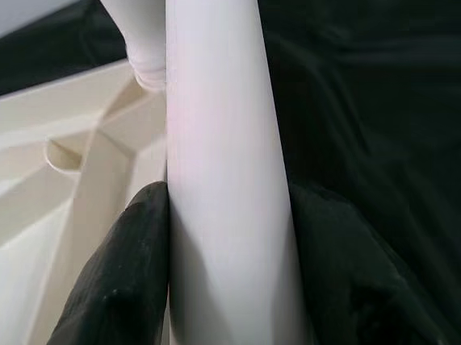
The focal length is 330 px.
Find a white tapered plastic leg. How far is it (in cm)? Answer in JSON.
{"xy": [237, 313], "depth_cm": 6.8}
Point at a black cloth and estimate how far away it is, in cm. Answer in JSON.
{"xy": [124, 261], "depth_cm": 6.1}
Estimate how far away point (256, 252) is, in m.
0.072
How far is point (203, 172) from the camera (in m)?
0.080
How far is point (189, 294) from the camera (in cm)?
7.2
